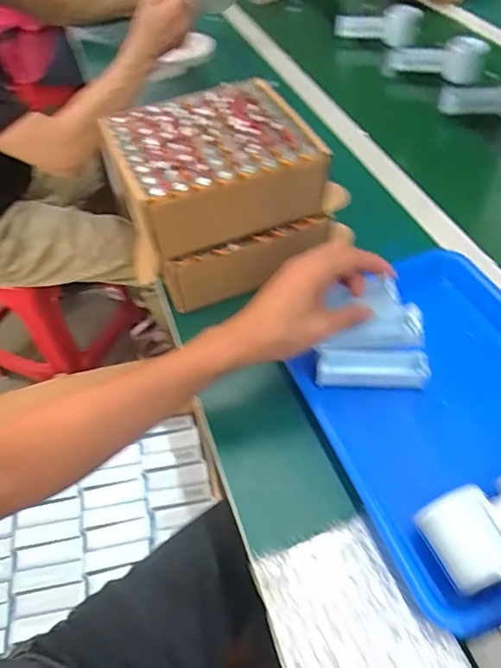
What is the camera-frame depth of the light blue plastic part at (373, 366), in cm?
47.4
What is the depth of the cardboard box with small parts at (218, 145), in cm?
54.2
